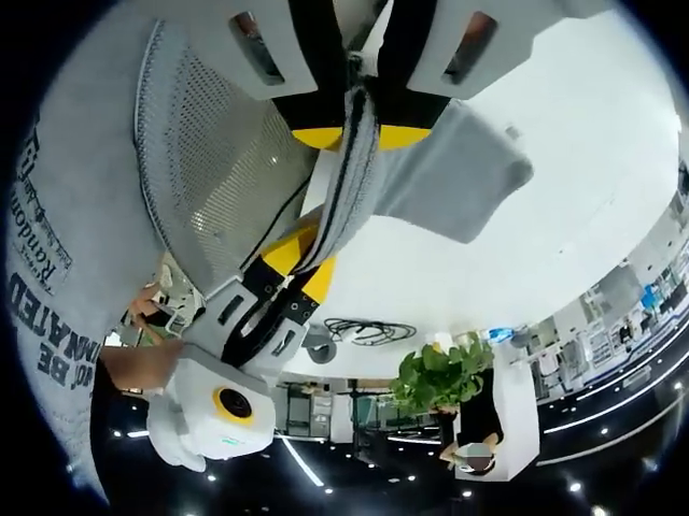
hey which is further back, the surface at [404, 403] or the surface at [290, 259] surface at [404, 403]
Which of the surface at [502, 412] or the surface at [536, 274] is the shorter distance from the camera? surface at [536, 274]
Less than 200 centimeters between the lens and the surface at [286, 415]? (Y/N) N
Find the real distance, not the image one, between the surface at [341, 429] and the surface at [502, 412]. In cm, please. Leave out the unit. 454.4
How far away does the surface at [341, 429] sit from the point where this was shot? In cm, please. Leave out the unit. 490.2
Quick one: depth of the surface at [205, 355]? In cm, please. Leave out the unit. 12.0
